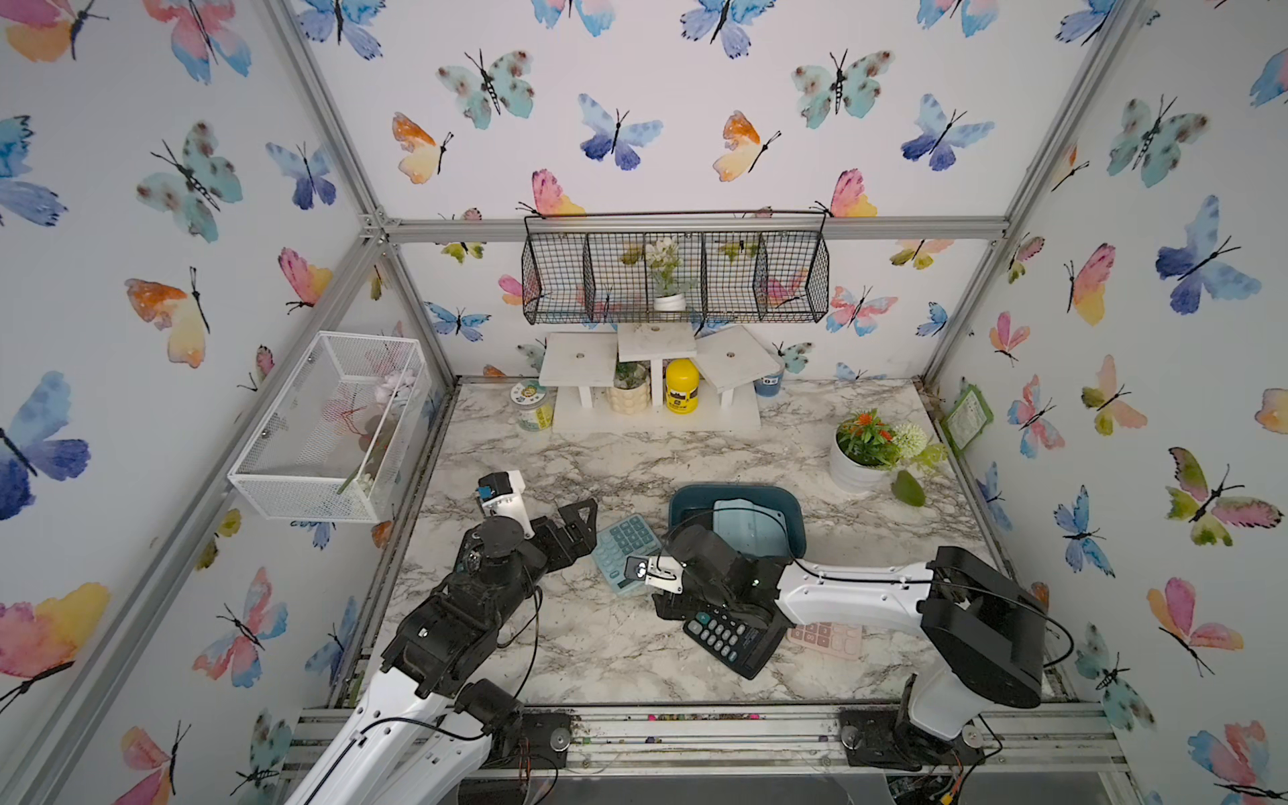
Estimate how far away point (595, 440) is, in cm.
112.5
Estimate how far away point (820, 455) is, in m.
1.092
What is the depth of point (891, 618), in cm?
49.6
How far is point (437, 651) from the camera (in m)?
0.485
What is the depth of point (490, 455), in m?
1.094
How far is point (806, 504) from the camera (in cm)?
101.9
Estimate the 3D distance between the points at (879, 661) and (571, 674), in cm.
50.3
